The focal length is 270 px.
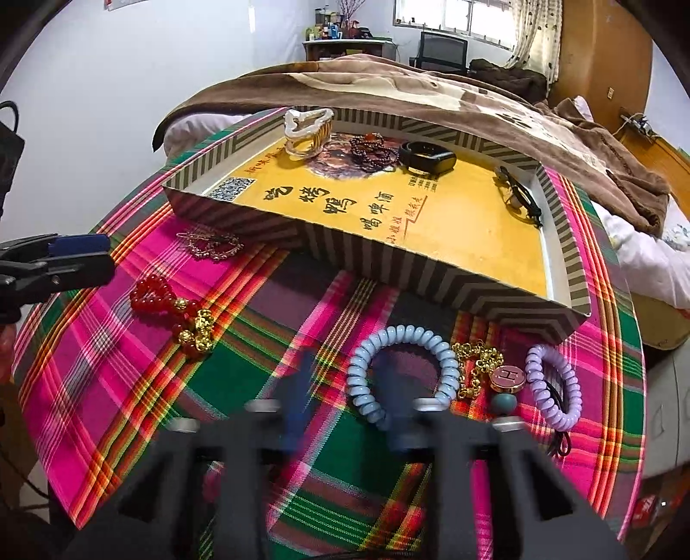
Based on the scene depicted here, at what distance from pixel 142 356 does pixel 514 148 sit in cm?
70.6

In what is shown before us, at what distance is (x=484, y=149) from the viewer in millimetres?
249

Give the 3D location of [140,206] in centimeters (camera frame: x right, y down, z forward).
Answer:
(-23.1, -9.4, 22.7)

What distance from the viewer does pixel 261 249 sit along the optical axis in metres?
0.177

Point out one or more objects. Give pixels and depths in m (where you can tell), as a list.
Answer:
- blue coil hair tie (401,371)
- yellow floor (457,228): 0.185 m
- purple coil tie (554,388)

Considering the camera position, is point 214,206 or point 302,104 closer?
point 214,206

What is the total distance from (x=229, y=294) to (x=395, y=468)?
0.436 ft

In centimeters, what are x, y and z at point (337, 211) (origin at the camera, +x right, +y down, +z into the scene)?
(-0.4, -5.8, 19.4)

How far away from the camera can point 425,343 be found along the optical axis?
0.431ft

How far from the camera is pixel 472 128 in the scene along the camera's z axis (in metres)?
0.498

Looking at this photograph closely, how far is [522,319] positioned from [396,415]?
99mm

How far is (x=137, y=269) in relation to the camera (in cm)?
16.7

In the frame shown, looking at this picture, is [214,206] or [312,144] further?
[312,144]

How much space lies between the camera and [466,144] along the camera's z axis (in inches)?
10.07

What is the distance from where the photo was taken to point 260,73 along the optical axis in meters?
0.647

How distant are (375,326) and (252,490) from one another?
0.106 m

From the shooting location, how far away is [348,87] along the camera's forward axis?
2.044ft

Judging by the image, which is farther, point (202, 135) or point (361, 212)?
point (202, 135)
